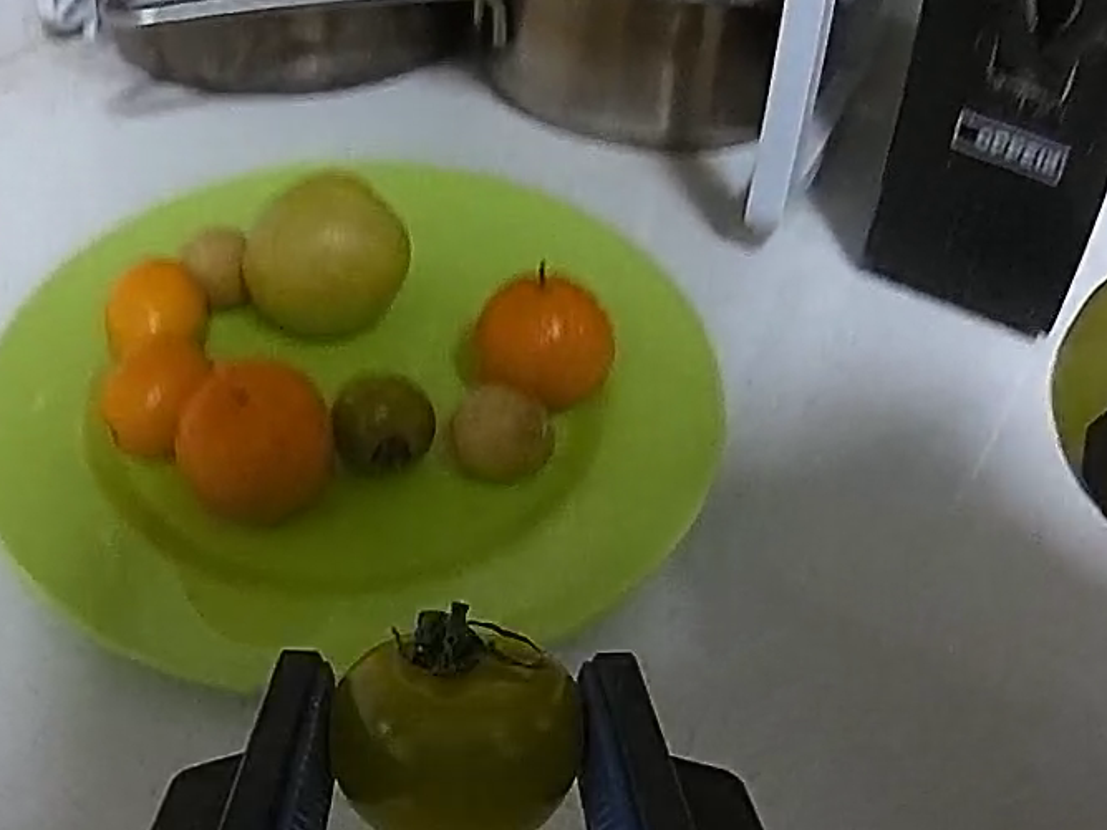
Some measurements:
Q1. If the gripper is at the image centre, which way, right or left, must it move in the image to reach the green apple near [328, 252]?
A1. left

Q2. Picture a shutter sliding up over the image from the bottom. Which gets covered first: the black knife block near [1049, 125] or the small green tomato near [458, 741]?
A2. the small green tomato

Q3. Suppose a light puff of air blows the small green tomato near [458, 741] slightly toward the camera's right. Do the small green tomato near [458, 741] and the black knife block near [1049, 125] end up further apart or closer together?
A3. closer together

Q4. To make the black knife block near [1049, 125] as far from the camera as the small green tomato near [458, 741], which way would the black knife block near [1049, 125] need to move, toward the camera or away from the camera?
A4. toward the camera

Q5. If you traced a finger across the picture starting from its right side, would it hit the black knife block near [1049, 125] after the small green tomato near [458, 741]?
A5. no

